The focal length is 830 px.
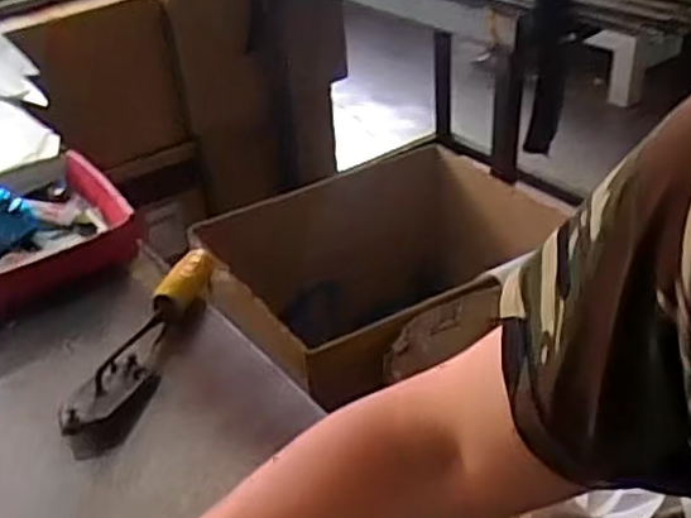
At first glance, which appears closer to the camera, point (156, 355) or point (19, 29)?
point (156, 355)

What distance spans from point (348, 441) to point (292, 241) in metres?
1.199

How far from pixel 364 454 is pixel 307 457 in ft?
0.099

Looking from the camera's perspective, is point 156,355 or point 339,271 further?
point 339,271

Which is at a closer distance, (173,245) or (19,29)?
(19,29)

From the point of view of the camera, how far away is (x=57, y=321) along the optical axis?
89.6 centimetres

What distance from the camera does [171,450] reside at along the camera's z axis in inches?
27.42

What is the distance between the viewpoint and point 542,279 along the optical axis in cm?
34.6

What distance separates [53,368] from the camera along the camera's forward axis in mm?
818

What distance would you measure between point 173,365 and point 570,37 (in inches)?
32.75

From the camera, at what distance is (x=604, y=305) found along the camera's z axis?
303 mm

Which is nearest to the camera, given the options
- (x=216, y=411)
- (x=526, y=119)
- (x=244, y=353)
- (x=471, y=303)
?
(x=216, y=411)

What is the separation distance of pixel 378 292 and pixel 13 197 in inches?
37.70

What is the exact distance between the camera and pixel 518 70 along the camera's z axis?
143.0 cm

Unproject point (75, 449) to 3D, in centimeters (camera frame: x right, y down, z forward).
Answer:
(-23.6, 16.6, 71.1)

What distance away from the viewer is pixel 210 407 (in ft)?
2.457

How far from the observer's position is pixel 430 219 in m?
1.779

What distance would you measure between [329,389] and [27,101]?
0.879 m

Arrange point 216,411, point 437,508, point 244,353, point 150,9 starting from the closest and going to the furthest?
point 437,508
point 216,411
point 244,353
point 150,9

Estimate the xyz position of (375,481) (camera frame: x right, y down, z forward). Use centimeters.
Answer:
(1.5, 11.2, 41.5)

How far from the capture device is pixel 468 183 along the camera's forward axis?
1798mm

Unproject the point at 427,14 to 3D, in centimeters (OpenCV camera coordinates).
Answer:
(15.2, -45.4, 154.0)

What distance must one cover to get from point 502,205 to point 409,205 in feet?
0.921
